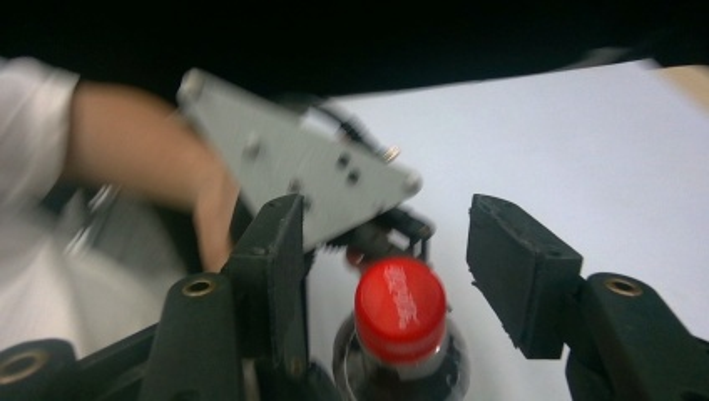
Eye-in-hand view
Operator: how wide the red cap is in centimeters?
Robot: About 2.9 centimeters.
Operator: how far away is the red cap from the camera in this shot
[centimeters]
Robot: About 12.1 centimeters.
